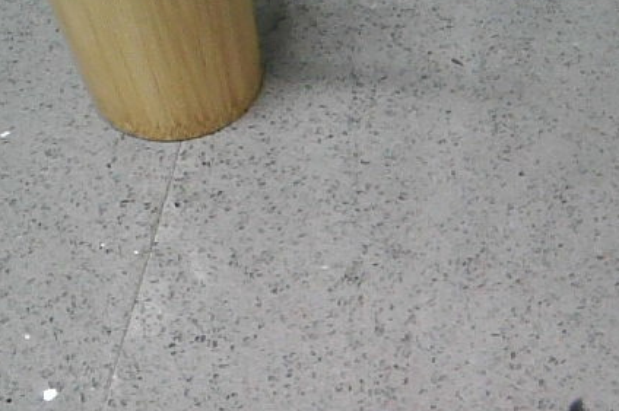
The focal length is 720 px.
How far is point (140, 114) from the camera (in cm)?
31.3
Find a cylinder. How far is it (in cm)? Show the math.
Location: (161, 38)
Endpoints: (70, 49), (259, 49)
Size in pixels = 259 - 70 = 189 px
True size ≈ 7.8 cm
Depth = focal length * true size / size in pixels = 720 * 7.8 / 189 = 29.7 cm
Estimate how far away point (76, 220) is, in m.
0.305
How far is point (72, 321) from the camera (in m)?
0.282
